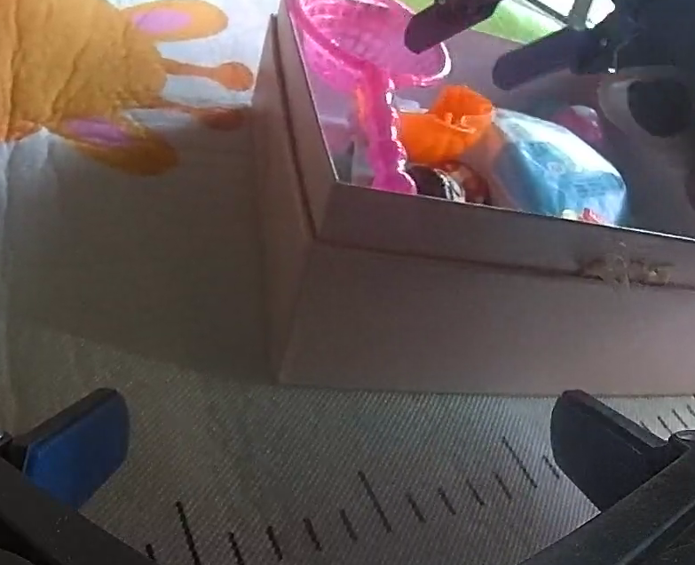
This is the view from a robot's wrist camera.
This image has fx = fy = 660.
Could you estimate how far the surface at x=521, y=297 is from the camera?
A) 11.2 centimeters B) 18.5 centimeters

B)

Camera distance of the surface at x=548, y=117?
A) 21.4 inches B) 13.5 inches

B)

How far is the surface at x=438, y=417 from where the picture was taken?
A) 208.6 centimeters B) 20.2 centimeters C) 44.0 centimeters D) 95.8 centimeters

B)

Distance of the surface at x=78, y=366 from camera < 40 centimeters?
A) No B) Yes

B)

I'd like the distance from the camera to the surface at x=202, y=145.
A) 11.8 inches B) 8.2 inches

A)

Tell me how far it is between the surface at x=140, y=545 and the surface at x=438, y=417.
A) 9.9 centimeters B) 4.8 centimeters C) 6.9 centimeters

A)

